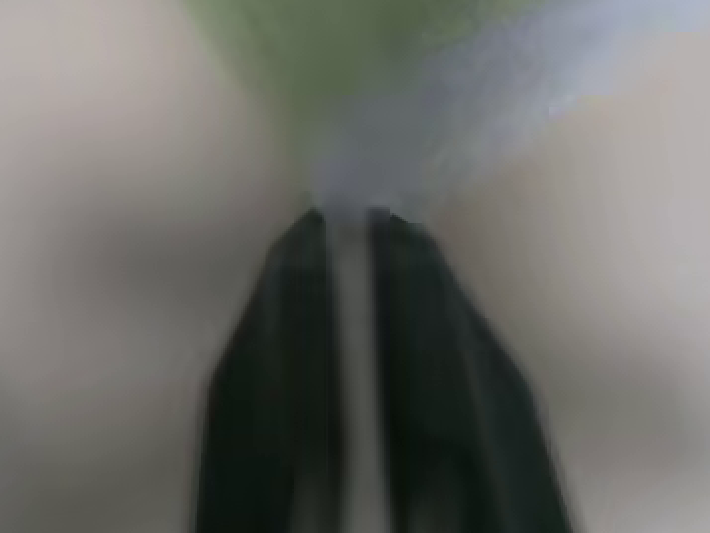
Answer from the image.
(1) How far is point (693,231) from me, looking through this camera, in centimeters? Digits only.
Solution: 15.3
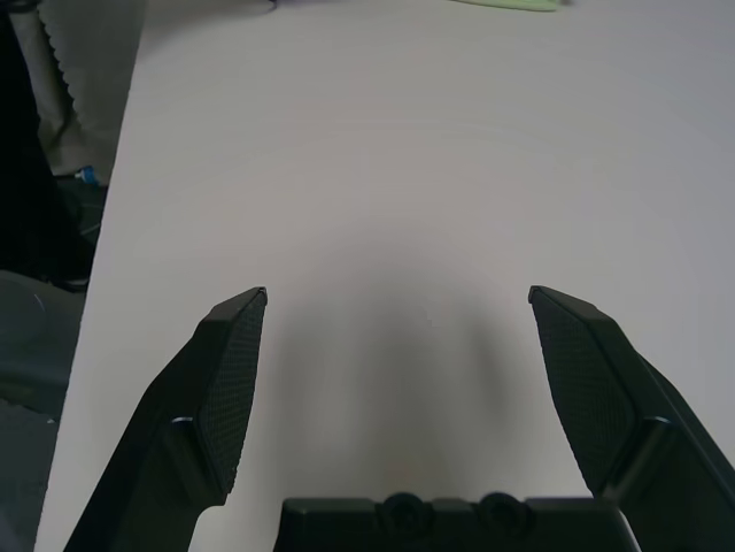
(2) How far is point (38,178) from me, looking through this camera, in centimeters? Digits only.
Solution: 69.6
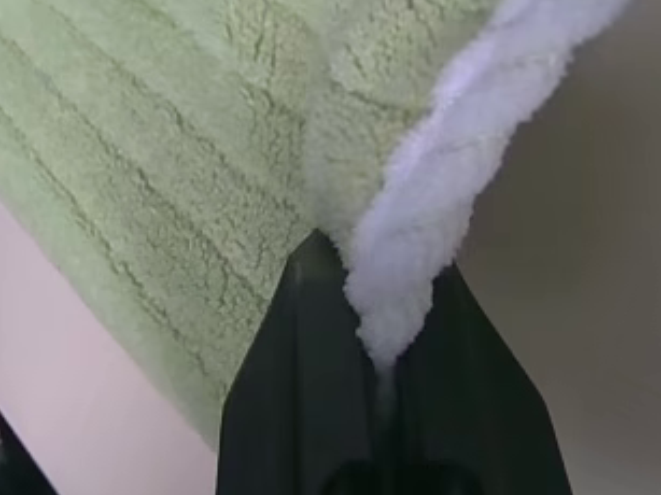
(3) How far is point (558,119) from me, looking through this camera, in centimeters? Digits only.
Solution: 14.0
